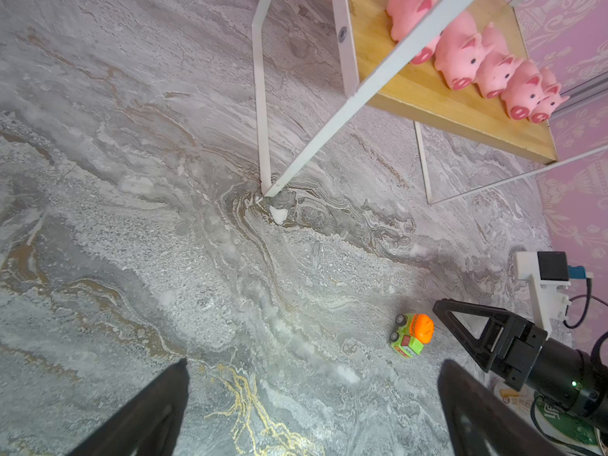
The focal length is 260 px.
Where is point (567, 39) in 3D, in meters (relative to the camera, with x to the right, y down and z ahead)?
(0.530, -0.355, 0.499)

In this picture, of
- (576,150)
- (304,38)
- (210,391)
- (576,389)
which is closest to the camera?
(210,391)

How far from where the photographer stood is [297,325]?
269mm

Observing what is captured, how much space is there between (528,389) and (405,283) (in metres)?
0.225

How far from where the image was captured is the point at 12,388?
171mm

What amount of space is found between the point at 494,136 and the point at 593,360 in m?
0.248

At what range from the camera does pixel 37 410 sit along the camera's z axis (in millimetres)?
175

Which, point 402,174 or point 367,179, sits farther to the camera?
point 402,174

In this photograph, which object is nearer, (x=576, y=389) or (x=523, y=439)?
(x=523, y=439)

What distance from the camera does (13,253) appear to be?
184 mm

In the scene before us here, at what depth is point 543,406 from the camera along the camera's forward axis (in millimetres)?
332

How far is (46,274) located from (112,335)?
0.059m

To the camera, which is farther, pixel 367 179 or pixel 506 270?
pixel 506 270

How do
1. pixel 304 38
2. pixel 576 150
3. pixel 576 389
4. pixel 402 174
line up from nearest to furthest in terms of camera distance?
pixel 576 389 → pixel 304 38 → pixel 402 174 → pixel 576 150

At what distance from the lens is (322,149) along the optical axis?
0.334m

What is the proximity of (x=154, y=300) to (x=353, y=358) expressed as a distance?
0.210m

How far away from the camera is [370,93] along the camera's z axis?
0.142 meters

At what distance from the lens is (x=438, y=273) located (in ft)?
1.294

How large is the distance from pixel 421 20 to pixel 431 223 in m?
0.353

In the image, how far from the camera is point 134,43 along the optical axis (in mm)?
250

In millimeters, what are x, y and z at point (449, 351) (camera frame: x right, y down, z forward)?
(212, 168, 371)

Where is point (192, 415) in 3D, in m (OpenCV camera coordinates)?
(-0.088, 0.140, 0.212)

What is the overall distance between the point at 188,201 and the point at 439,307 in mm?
311
